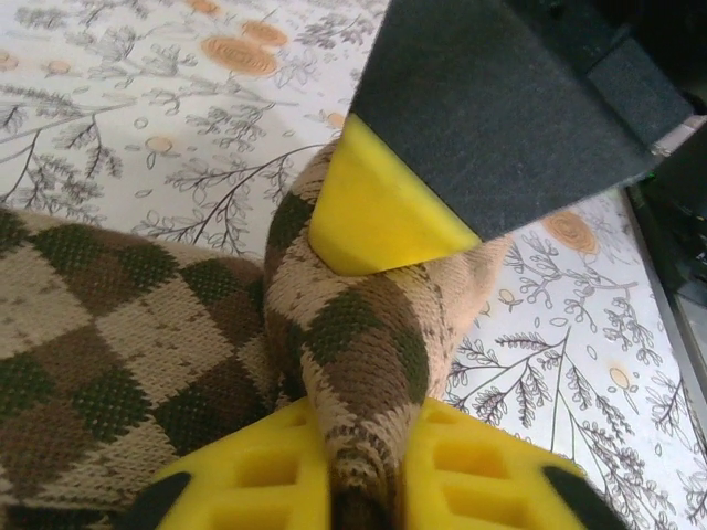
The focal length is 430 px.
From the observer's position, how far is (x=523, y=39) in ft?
0.221

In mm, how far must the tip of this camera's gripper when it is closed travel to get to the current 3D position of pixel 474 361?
68

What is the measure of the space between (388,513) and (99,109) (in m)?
0.171

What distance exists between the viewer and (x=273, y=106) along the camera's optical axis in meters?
0.208

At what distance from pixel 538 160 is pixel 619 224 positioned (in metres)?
0.237

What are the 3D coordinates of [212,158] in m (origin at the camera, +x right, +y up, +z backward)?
(-0.056, 0.042, -0.167)

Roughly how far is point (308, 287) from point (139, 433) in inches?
1.67

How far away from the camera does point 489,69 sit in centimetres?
7.0

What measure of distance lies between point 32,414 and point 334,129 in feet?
0.574

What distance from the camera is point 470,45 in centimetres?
6.9

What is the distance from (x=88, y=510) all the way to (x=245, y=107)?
17.1 cm

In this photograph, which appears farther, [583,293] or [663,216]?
[663,216]

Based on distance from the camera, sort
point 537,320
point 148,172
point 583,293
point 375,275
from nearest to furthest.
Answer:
point 375,275 → point 148,172 → point 537,320 → point 583,293

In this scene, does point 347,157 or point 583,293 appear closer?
point 347,157

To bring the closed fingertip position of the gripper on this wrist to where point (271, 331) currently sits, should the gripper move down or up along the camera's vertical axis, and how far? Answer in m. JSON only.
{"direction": "up", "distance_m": 0.020}

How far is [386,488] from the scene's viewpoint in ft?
0.206

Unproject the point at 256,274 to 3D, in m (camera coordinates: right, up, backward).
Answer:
(-0.029, -0.002, -0.123)

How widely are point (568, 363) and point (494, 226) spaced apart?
0.370ft

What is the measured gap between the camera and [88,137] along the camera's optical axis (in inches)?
5.91

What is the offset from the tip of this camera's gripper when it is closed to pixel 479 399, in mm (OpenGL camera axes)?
(38, -9, -46)

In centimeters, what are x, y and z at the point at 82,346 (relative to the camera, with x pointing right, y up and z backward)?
(-5.6, -1.7, -8.8)

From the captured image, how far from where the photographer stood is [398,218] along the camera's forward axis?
0.083m

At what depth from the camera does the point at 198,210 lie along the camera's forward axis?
5.80 inches

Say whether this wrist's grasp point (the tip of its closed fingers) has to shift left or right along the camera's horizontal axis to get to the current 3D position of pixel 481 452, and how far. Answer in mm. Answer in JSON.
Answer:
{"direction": "right", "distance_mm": 19}

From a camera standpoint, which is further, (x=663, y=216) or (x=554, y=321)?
(x=663, y=216)

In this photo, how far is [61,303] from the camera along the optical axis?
0.092 m

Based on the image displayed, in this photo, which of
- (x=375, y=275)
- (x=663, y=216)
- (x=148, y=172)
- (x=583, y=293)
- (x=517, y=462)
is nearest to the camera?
(x=517, y=462)
